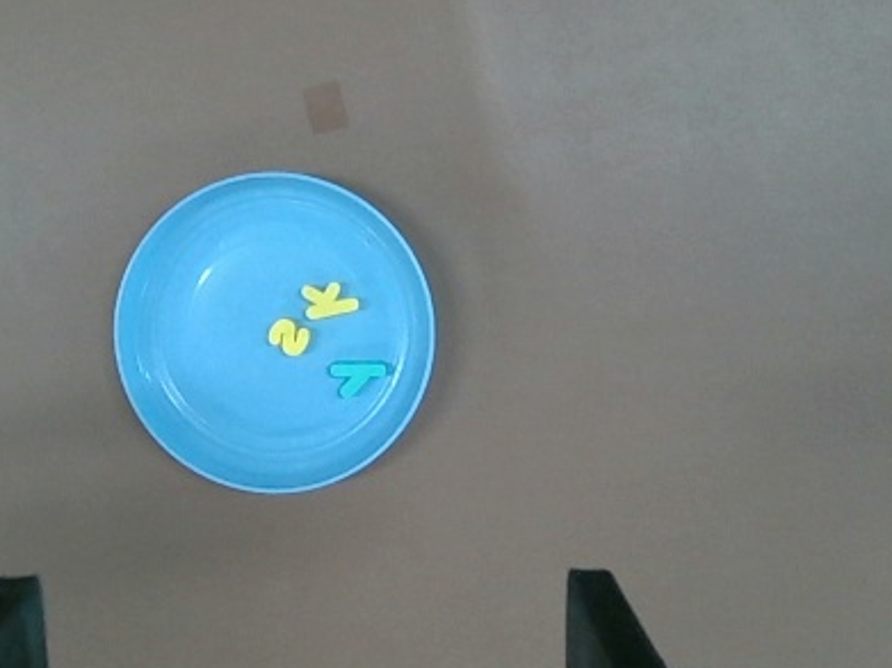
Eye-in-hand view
For alignment with the blue plate at x=258, y=418, the direction of travel is left.
The camera sees the blue plate at x=258, y=418 at a depth of 56.3 cm.
